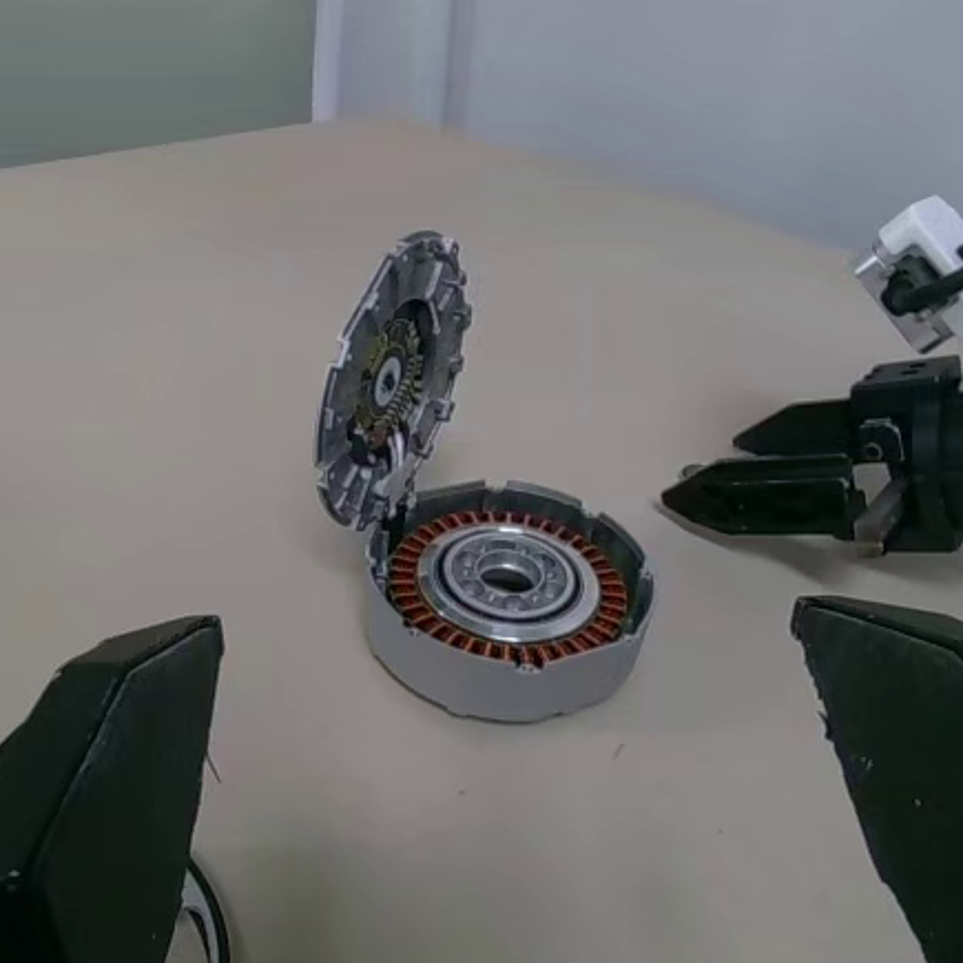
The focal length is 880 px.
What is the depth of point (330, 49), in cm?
97.7
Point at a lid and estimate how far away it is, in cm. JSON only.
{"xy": [386, 404], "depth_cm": 25.2}
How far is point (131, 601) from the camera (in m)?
0.256
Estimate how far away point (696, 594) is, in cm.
29.2
